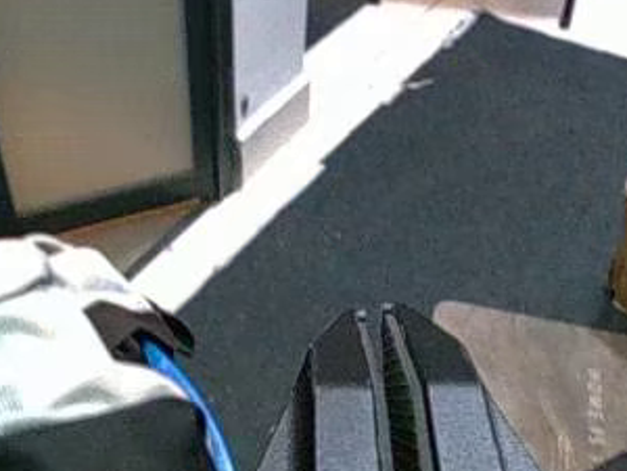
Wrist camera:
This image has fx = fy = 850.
Query: Roughly how far is pixel <437, 72> from pixel <38, 338> in the actual scene?
Result: 129.2 cm.
Query: Along the viewing direction, how far away is pixel <521, 285>?
Result: 116.9 cm.
Query: What's the 3D distance pixel <368, 268> to pixel <184, 13>?
Result: 42.1 cm.
Query: Give the depth of pixel <128, 310> relative to the camera.
Result: 41.7 cm.
Query: Depth check: is pixel <437, 72> in front of pixel <247, 283> from the camera's point of view? True or false?
Result: False.
Query: depth from camera for pixel <184, 13>
Result: 108.3 cm.
